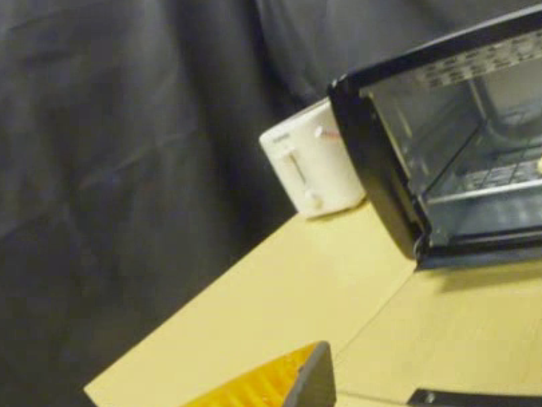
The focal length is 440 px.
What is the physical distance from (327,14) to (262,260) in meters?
0.632

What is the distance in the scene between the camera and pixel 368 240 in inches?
19.34

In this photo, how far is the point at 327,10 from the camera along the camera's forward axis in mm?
873

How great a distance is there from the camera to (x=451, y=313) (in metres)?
0.291

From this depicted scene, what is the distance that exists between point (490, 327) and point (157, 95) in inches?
30.75

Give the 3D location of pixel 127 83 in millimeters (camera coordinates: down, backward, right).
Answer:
(-253, -817, -304)

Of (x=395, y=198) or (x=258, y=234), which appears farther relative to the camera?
(x=258, y=234)

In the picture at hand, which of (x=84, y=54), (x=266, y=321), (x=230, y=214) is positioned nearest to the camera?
(x=266, y=321)

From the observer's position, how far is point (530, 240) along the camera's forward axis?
26.6cm

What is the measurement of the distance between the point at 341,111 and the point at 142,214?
62.0 centimetres

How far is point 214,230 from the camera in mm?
901

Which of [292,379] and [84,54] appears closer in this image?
[292,379]

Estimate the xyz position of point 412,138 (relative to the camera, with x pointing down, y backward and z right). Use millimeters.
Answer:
(-58, -323, 108)

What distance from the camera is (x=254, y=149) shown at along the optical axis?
3.168ft

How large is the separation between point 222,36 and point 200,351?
75.3 centimetres

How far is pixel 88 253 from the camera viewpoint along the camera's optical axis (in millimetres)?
784

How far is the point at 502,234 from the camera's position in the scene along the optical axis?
28.4 centimetres

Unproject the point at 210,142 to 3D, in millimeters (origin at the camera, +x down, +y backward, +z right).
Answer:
(-139, -904, -130)

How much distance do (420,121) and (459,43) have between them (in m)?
0.111

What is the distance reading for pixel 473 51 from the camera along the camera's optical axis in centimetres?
23.1

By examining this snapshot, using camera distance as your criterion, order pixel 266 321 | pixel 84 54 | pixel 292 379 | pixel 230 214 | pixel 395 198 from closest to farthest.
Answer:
pixel 292 379 < pixel 395 198 < pixel 266 321 < pixel 84 54 < pixel 230 214

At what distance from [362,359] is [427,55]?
0.249 metres

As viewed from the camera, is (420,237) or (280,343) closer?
(420,237)
